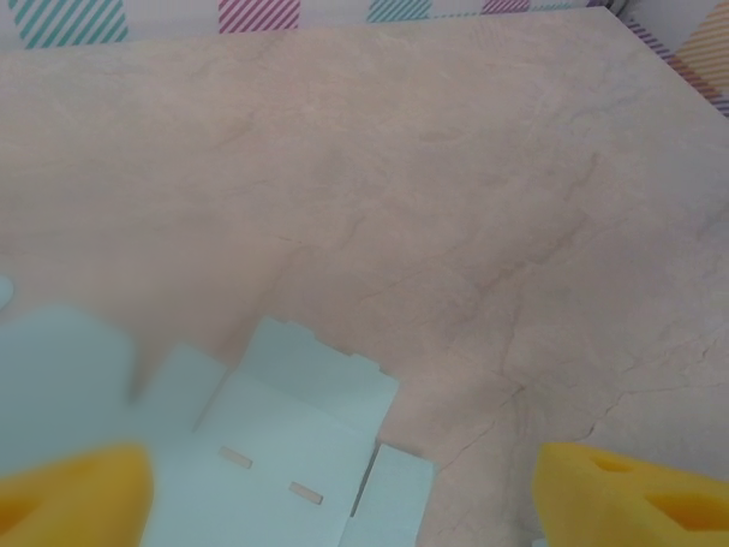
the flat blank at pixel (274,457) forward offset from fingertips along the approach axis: 136 millimeters
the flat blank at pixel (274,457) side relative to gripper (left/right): left
